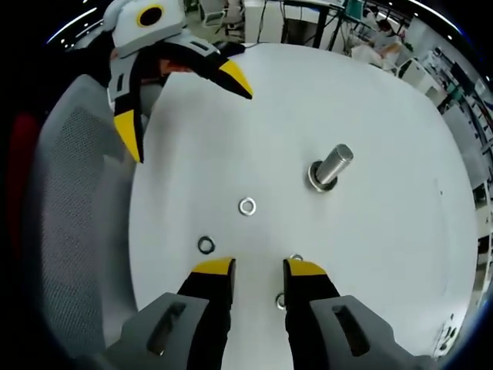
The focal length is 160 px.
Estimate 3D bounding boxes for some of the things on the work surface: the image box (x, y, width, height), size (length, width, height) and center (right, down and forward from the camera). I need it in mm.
silver metal bolt: [308, 144, 46, 49]; [32, 22, 66]; [77, -14, 146] mm

